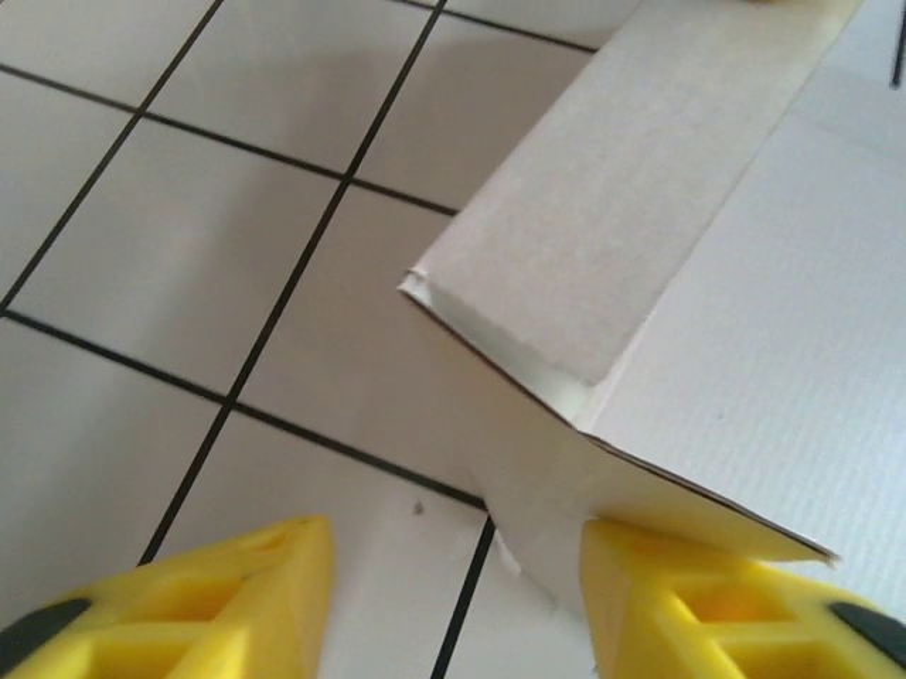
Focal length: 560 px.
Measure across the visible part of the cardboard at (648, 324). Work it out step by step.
Real size: about 7.3 cm
Endpoints: (616, 33), (672, 534)
Size in the image = sqrt((672 - 616)^2 + (534 - 33)^2) = 504 px
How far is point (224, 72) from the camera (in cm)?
24.8
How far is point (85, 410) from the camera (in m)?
0.198
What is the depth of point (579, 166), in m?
0.075
